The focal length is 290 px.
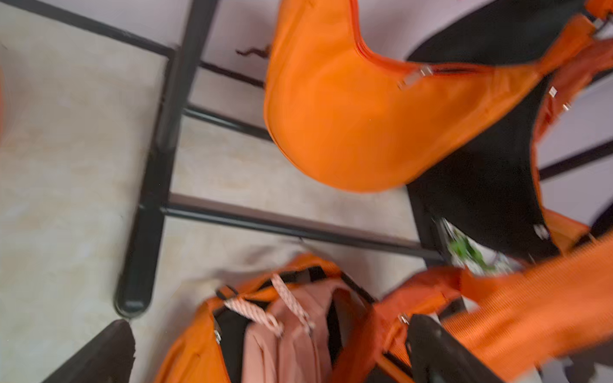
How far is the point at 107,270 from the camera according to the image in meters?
0.314

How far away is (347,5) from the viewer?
0.723 feet

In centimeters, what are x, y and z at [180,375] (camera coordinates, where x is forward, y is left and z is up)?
(28.9, 13.0, -17.5)

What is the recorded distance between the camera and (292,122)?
0.287 metres

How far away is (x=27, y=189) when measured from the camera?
0.294m

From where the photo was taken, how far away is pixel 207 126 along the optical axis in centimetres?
46.5

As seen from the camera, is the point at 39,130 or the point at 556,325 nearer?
the point at 556,325

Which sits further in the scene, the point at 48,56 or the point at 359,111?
the point at 48,56

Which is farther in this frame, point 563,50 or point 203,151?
point 203,151

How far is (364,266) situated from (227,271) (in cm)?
25.7

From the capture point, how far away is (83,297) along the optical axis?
29.3cm

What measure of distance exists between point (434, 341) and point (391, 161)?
0.262 metres

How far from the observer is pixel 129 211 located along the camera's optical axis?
349 millimetres

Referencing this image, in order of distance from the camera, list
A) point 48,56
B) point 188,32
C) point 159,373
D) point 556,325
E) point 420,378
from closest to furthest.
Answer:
point 420,378, point 188,32, point 556,325, point 159,373, point 48,56

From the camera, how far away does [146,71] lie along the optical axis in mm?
439

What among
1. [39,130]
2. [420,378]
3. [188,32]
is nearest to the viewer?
[420,378]

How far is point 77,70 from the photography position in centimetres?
37.5

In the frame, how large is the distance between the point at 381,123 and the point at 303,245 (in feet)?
0.791

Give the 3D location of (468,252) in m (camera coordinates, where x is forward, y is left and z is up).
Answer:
(0.717, -0.356, -0.127)

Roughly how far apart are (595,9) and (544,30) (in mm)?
34

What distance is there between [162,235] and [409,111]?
1.026 ft

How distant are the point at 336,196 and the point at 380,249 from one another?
0.125 metres

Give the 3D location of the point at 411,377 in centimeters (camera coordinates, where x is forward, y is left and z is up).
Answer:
(27.0, -8.6, -14.7)
